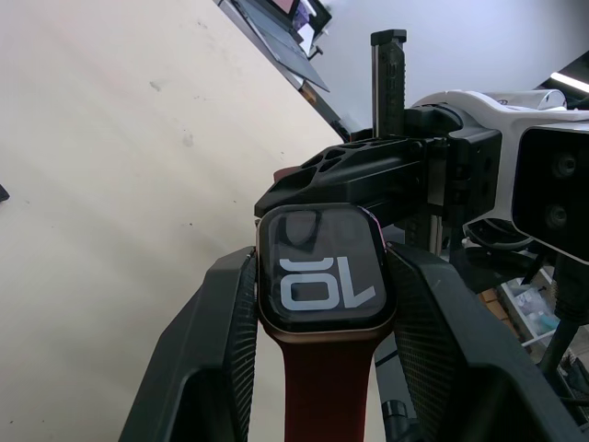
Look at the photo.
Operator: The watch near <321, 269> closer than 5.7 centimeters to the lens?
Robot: no
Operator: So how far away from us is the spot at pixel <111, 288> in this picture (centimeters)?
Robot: 16.3 centimeters, roughly.
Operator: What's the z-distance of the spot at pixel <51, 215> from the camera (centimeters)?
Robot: It's about 16.3 centimeters away.
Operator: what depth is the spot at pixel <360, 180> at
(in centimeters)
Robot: 11.9 centimeters from the camera.
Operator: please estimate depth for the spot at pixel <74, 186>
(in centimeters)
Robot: Close to 18.1 centimeters.
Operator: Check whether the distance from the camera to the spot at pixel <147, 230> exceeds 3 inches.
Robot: yes
